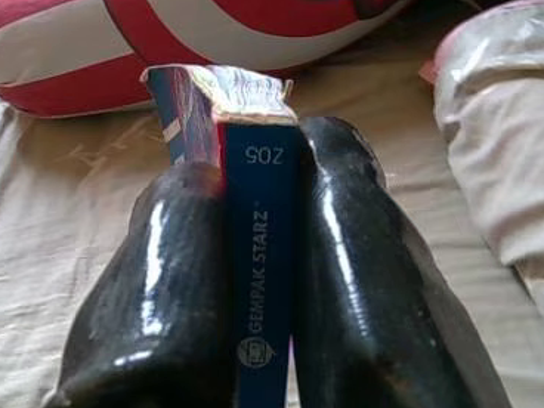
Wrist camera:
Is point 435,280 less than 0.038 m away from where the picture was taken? No.
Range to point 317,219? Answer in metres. Somewhere near 0.073 m.
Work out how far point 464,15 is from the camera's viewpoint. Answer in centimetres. That's 74.2 cm.
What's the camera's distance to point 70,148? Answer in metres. Around 0.768 m.
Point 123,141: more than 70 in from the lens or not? No.
